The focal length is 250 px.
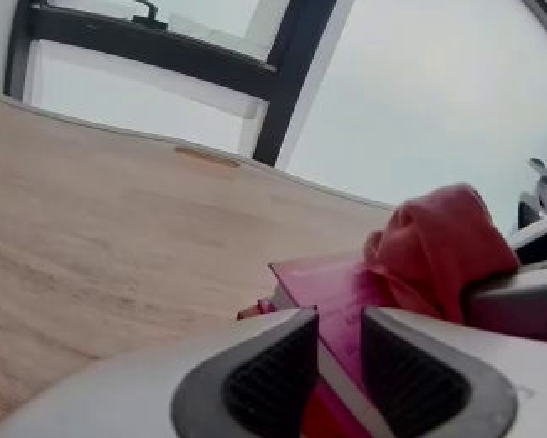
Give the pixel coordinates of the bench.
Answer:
[2,207]

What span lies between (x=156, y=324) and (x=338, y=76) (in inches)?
32.86

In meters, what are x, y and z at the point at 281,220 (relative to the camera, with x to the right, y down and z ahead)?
(0.009, 0.002, 0.331)

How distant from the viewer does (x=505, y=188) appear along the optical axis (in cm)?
97.0

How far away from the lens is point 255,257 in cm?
25.5

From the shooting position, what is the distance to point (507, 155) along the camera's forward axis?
87.6 centimetres

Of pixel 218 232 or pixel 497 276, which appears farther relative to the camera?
pixel 218 232

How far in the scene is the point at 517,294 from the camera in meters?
0.077

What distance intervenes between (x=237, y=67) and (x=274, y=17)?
0.200 meters

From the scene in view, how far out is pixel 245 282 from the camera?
0.222 metres

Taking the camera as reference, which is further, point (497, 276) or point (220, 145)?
point (220, 145)

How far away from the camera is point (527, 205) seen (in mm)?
621

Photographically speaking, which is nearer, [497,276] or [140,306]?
[497,276]

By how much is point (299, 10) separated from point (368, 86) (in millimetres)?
346

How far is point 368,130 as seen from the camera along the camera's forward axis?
825mm

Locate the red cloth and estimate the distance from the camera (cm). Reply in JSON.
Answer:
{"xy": [438, 250], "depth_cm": 10.2}

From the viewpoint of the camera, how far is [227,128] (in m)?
0.805

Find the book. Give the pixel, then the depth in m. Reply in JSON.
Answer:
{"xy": [314, 279], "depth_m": 0.142}

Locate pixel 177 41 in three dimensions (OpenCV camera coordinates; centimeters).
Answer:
(-30.4, -49.5, 63.2)

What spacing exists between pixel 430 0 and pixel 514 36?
18.95 inches
